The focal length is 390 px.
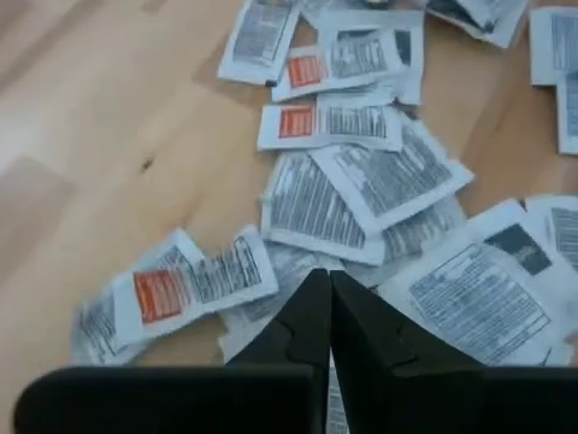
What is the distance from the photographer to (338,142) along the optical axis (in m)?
0.169

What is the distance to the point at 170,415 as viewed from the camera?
3.6 centimetres

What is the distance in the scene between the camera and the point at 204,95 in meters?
0.191

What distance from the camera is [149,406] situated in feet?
0.116

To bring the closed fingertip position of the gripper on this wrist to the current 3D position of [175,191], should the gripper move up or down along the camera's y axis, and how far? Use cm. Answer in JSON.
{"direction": "up", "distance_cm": 3.0}

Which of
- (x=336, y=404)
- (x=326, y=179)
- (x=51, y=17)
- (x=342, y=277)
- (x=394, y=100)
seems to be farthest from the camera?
(x=51, y=17)

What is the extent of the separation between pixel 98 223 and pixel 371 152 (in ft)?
0.397

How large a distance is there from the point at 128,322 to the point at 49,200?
7.0 centimetres

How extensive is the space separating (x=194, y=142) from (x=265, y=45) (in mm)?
63

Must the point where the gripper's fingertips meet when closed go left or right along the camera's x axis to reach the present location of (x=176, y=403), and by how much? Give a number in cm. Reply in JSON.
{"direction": "left", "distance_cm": 2.2}

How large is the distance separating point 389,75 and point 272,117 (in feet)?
0.198

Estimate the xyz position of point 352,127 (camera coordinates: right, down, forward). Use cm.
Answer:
(2.8, -4.0, 17.2)

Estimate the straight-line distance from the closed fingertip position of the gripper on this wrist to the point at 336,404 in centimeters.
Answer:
5.0

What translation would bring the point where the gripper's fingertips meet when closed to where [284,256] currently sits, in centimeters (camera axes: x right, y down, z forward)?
(-1.3, -0.4, 4.5)

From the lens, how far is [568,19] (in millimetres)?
199

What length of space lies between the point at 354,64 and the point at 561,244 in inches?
4.69

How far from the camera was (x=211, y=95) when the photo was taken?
19.1 cm

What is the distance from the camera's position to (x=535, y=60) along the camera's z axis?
7.48 inches

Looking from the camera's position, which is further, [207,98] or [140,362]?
[207,98]

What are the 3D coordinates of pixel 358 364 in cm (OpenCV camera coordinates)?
(1.3, 2.8, 7.4)

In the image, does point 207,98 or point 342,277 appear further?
point 207,98

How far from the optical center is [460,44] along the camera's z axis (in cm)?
19.9

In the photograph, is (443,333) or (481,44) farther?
(481,44)

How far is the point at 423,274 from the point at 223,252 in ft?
0.257

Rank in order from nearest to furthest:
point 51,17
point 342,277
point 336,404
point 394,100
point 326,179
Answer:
point 342,277 → point 336,404 → point 326,179 → point 394,100 → point 51,17

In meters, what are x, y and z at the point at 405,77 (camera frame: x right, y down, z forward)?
(0.056, -0.067, 0.186)

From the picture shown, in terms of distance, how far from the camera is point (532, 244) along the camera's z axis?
0.152 metres
